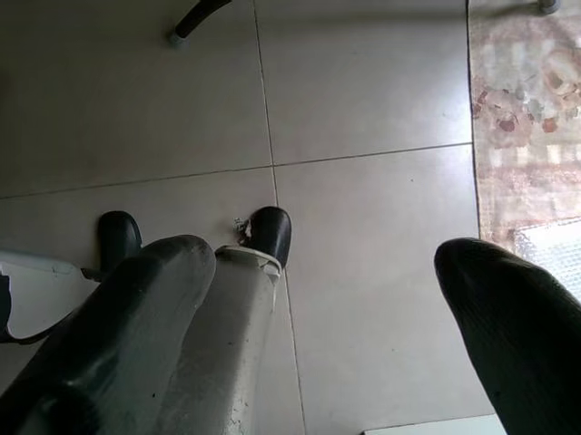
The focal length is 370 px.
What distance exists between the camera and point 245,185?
0.640 metres

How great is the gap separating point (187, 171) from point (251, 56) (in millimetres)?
224

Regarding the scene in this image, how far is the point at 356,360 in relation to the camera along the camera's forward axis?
2.201ft

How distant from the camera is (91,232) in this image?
63.8 centimetres

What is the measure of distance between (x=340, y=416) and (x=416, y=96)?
0.594 meters

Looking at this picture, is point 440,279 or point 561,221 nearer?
point 440,279

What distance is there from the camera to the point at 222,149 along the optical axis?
63.4cm

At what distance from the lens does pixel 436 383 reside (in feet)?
2.214

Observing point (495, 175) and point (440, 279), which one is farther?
point (495, 175)

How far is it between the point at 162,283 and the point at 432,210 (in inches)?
25.32

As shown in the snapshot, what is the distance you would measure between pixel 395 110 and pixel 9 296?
0.592 metres

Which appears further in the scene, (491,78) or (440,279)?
(491,78)

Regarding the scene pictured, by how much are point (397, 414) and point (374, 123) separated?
53.3 cm

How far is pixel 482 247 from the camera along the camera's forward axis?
3.47 inches

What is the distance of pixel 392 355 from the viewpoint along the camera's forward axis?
671mm

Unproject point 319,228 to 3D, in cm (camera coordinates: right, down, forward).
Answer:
(4.9, 2.4, 65.0)

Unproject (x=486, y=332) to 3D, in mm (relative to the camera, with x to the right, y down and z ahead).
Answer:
(41, 25, 77)

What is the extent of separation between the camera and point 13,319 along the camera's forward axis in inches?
14.34

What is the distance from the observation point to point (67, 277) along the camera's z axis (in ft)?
1.578

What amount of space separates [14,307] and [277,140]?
1.411 ft

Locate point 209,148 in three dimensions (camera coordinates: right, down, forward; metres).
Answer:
(-0.141, -0.116, 0.633)
